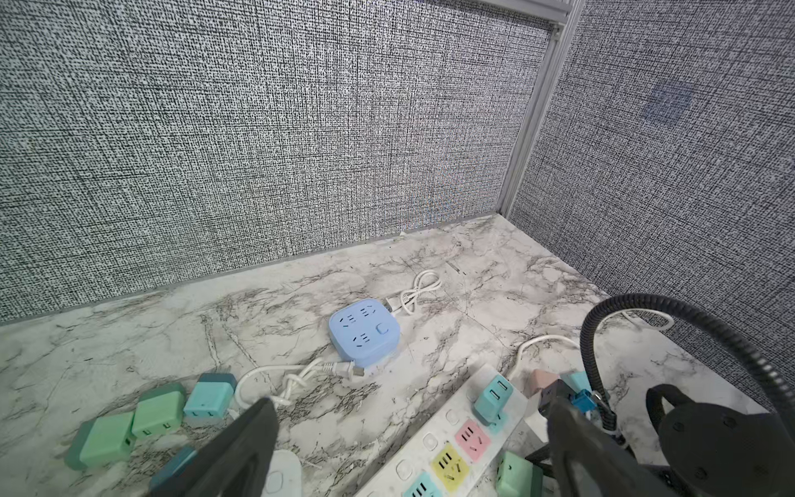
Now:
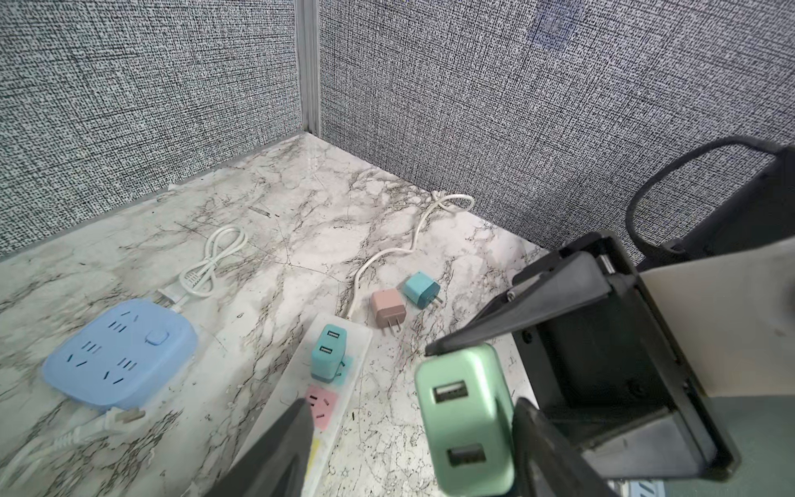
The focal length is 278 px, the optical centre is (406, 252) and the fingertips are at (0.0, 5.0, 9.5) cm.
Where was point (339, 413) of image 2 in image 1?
[488, 457]
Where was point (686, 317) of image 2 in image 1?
out of view
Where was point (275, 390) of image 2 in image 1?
[443, 408]
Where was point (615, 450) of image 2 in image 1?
out of view
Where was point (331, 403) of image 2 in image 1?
[484, 444]
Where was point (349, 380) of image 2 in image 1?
[502, 434]
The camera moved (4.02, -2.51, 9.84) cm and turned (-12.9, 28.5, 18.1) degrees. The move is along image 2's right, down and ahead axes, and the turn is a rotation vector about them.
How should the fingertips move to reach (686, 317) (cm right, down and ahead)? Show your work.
Match in image 1: out of view, so can't triangulate
Depth ~ 11.6 cm
Right of the camera ~ 11.7 cm
Down from the camera ~ 2.5 cm
From the fingertips = (right, down, depth) - fingertips = (11.7, 2.5, 11.6) - (0.0, 5.0, 9.5) = (11.7, -2.5, 2.1) cm
Between the fingers? no
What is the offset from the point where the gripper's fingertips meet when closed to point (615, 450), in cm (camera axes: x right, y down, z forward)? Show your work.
Match in image 1: out of view, so can't triangulate
Depth ~ 9.3 cm
Right of the camera ~ 7.0 cm
Down from the camera ~ 6.2 cm
From the fingertips = (right, down, depth) - fingertips = (7.0, 6.2, 9.3) - (0.0, 5.0, 9.5) = (7.0, 1.2, -0.2) cm
Between the fingers? no
